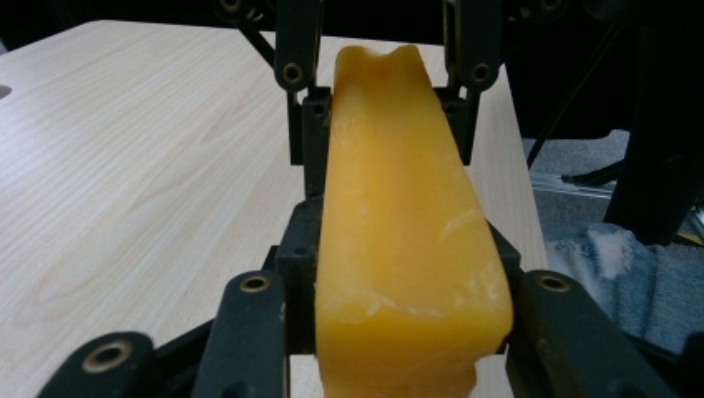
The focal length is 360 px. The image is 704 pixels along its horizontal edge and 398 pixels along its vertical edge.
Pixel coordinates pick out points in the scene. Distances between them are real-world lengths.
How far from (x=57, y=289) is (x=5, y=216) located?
86 millimetres

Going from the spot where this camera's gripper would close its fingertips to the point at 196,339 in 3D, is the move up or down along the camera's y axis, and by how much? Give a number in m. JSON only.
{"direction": "down", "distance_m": 0.020}

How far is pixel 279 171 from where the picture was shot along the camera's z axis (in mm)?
268

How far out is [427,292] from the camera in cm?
6.3

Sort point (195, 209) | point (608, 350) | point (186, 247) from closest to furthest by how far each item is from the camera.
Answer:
point (608, 350), point (186, 247), point (195, 209)

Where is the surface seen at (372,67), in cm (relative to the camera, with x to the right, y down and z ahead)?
(0.7, -4.6, 12.4)

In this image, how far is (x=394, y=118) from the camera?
0.098 meters

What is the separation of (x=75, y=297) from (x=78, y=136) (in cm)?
17.9

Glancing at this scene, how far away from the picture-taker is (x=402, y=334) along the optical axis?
0.200ft

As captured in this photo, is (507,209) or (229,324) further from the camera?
(507,209)

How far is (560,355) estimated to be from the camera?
2.20 inches

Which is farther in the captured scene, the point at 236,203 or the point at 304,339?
the point at 236,203

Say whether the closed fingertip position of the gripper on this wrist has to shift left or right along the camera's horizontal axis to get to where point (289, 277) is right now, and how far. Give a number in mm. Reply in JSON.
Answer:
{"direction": "left", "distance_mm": 23}

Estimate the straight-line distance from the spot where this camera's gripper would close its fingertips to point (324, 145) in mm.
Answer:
32

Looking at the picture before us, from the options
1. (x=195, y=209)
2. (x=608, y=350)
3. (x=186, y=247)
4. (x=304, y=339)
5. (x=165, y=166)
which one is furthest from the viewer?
(x=165, y=166)

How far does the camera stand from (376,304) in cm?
6.1

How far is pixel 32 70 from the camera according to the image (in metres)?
0.402

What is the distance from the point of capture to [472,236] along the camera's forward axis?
0.237 feet

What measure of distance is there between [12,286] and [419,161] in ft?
0.753

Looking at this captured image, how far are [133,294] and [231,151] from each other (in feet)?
0.439

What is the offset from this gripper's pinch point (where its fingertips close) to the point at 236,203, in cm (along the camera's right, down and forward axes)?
(-8.7, -0.5, 12.8)

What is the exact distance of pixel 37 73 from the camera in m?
0.397

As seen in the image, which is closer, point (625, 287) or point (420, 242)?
point (420, 242)

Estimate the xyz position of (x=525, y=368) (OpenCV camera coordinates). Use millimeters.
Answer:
(34, 33, 70)

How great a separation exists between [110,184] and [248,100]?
0.149m

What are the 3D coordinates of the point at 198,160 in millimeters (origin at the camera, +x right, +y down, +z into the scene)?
(-119, -31, 279)

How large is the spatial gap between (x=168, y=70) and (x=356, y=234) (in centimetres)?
42.5
